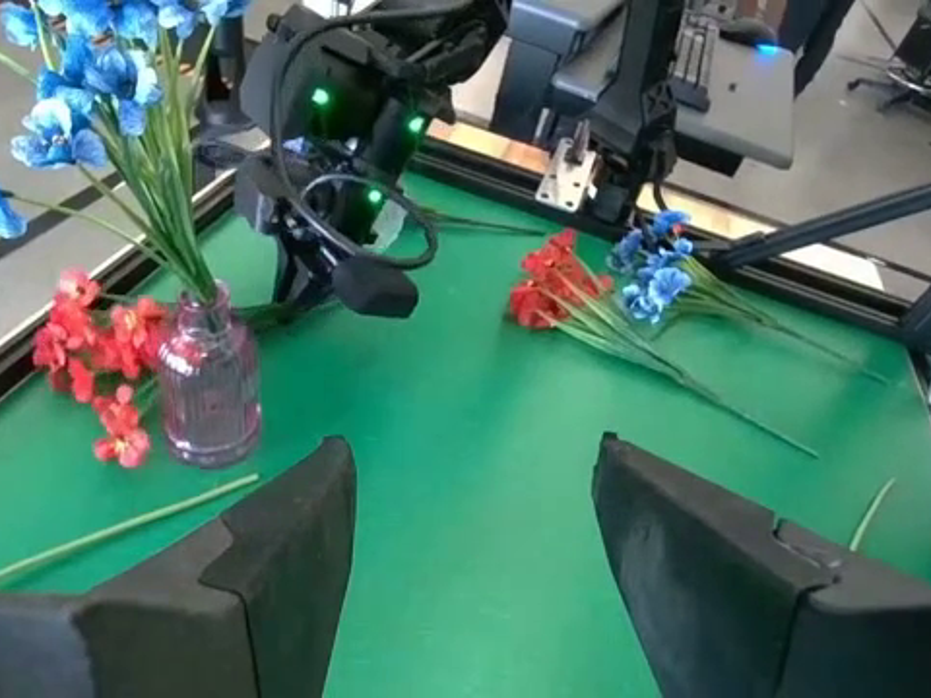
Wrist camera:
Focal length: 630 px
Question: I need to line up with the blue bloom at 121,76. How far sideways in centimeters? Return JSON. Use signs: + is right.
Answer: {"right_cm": -13.7}

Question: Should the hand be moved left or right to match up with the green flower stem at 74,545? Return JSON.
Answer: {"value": "left"}

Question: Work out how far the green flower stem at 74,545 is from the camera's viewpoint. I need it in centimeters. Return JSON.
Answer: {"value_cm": 36.5}

